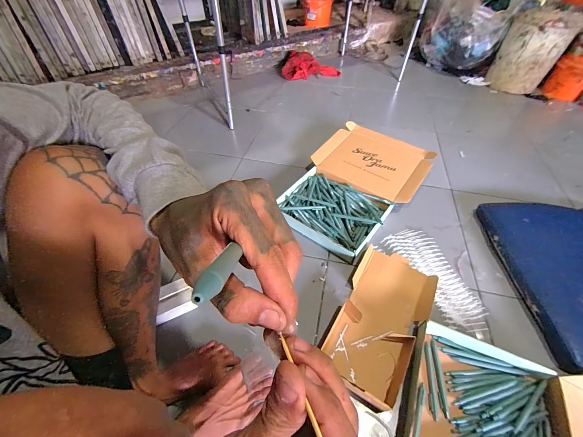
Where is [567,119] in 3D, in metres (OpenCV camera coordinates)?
(1.298, -0.463, 1.192)

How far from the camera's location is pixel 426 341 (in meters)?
0.574

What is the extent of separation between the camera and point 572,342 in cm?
55.0

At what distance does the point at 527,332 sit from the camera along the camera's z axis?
1.906ft

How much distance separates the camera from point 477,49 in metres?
1.368

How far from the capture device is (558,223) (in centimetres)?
70.5

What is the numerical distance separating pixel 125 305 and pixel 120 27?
1416mm

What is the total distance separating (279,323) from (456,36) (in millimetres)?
1888

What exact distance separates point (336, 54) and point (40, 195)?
1.902 m

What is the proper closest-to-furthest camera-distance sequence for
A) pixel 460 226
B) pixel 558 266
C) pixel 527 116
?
1. pixel 558 266
2. pixel 460 226
3. pixel 527 116

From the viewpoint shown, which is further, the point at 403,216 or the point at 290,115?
the point at 290,115

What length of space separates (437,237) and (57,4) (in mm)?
1708

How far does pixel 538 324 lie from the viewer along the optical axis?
58.9cm

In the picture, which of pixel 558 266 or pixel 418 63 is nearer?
pixel 558 266

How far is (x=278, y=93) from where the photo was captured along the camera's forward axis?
1.389 metres

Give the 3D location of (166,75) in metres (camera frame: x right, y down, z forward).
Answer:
(-0.637, -0.731, 1.294)

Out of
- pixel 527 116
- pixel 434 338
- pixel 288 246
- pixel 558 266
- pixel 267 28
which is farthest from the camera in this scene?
pixel 267 28

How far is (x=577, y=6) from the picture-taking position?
3.689 ft

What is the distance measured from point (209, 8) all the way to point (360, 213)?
196.6 centimetres

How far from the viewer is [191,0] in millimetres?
1838

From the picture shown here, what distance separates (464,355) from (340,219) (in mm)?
438

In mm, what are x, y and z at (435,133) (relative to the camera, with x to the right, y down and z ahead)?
(635, -377, 1118)
